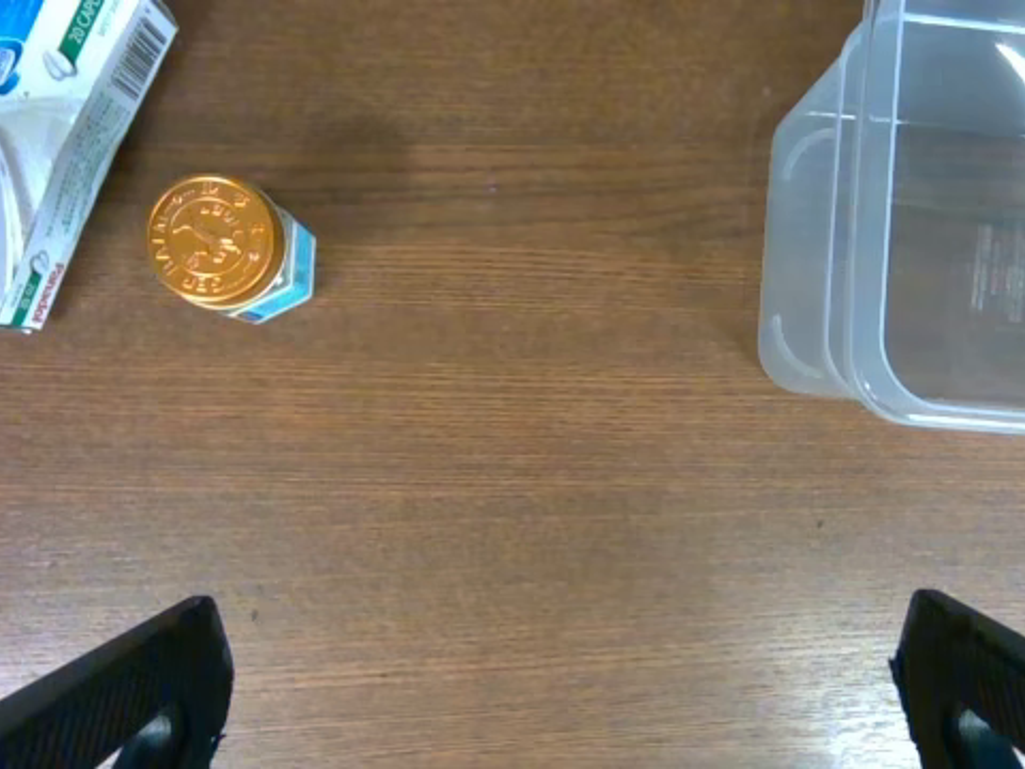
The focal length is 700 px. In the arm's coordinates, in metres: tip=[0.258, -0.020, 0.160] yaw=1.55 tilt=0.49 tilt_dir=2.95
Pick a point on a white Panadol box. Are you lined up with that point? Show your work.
White Panadol box: pixel (43, 65)
Where the gripper would land: (526, 487)
Offset right in the picture: about -0.159 m
Offset up in the picture: about 0.140 m
Picture right, in the arm's axes = (cos(yaw), sin(yaw)) = (cos(1.55), sin(1.55)) = (0.021, 1.000)
Picture up, in the arm's axes = (-sin(yaw), cos(yaw)) = (-1.000, 0.021)
Move = offset right * picture right + offset up * picture up = -0.159 * (0.021, 1.000) + 0.140 * (-1.000, 0.021) = (-0.143, -0.156) m
Goal = tip + move = (0.258, -0.020) + (-0.143, -0.156) = (0.115, -0.176) m
Distance to move = sqrt((-0.143)^2 + (-0.156)^2) = 0.212 m
Lined up (within 0.02 m)? 0.212 >= 0.02, so no
